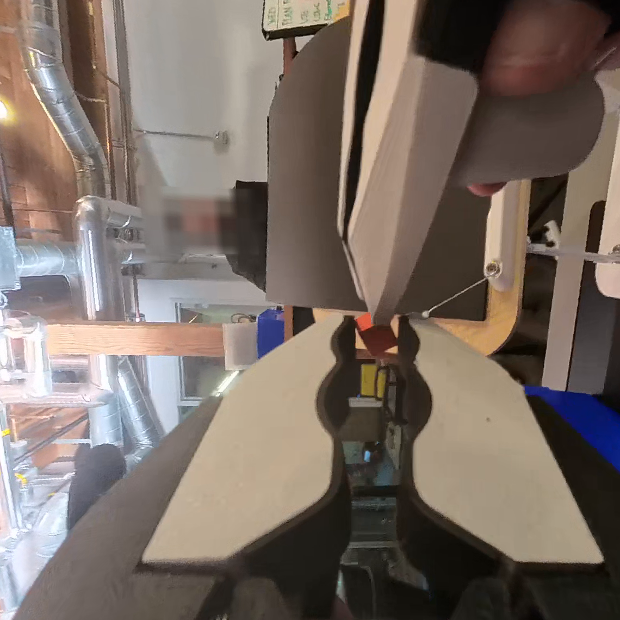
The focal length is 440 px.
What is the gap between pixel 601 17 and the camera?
82 millimetres

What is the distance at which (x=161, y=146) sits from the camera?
4657mm

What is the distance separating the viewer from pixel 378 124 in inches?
3.92

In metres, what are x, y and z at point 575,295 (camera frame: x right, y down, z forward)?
(0.333, -0.016, 0.504)

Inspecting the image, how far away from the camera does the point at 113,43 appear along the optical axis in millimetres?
4407

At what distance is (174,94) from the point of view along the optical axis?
180.72 inches

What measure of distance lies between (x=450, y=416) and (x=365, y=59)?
0.100 m

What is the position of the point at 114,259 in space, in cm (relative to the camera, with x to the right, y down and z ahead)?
(-128.1, -30.1, 328.1)

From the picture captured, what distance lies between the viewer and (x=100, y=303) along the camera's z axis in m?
3.061

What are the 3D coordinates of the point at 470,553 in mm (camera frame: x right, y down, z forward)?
(24, 36, 58)

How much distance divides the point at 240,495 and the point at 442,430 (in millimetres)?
38

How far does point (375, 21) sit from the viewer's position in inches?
4.80

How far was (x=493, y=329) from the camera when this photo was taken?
0.341 m

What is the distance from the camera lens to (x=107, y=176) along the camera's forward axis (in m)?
3.627
